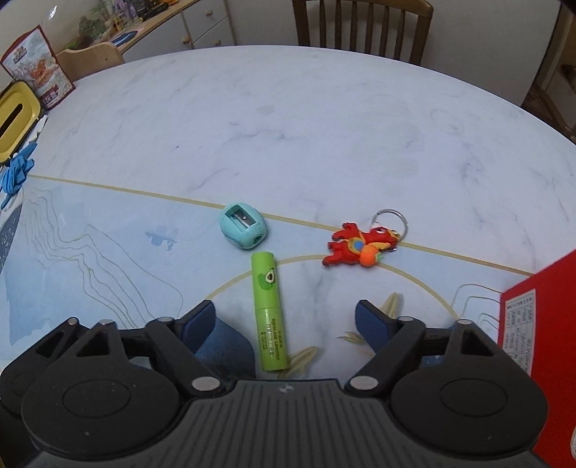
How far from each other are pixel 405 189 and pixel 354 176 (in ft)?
0.156

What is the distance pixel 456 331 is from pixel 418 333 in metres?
0.014

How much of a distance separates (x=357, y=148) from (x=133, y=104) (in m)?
0.339

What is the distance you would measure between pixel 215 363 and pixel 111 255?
14.4cm

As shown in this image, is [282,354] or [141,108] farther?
[141,108]

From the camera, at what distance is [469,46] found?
2.075ft

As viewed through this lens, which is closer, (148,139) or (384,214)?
(384,214)

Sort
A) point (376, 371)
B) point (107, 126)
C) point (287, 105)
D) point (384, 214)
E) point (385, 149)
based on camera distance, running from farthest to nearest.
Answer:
point (107, 126) → point (287, 105) → point (385, 149) → point (384, 214) → point (376, 371)

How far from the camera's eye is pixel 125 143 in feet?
0.944

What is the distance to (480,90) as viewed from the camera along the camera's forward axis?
27.9 centimetres

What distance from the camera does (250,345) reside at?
176 mm

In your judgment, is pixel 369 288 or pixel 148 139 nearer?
pixel 369 288

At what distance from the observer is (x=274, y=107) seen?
0.278m

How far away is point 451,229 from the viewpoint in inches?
7.73

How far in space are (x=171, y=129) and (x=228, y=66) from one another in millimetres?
146

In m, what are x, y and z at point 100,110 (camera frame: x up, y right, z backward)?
(0.223, -0.319, -0.345)

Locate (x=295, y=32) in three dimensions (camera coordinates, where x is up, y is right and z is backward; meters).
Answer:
(0.821, 0.038, -0.833)

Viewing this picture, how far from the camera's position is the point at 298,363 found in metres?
0.167

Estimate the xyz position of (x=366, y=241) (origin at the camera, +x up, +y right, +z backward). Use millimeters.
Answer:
(-1, 58, -188)

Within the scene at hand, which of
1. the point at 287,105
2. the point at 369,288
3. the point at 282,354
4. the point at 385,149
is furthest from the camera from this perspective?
the point at 287,105

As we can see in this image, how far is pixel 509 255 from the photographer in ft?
0.590

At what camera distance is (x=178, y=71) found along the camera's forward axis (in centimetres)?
35.3

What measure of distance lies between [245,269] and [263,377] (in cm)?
8.1
